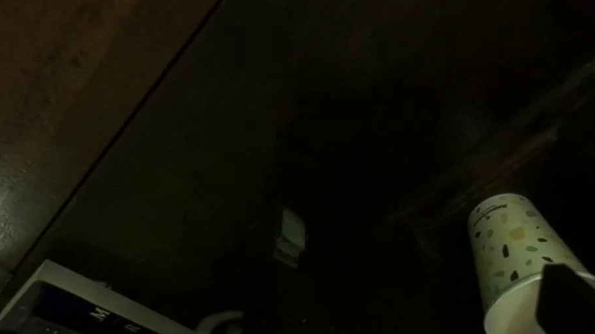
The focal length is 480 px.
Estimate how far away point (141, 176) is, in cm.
41.9
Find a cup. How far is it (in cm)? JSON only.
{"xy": [517, 242], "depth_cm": 37.3}
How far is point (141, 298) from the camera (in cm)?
52.8
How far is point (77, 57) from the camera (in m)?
0.352
